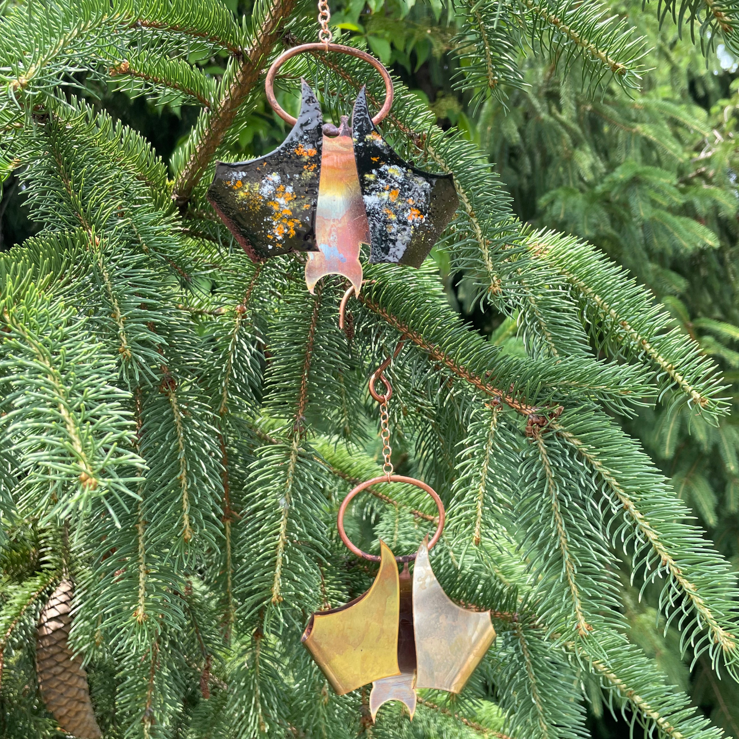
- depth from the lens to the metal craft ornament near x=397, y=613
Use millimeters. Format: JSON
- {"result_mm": 624}
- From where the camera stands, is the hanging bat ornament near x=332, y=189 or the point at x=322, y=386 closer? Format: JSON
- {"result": "hanging bat ornament near x=332, y=189"}
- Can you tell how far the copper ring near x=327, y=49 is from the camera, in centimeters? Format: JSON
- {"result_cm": 60.5}
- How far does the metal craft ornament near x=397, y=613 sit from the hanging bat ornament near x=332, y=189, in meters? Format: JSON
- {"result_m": 0.246}
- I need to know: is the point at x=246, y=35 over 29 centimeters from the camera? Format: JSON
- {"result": true}
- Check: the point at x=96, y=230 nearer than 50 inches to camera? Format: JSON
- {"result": true}
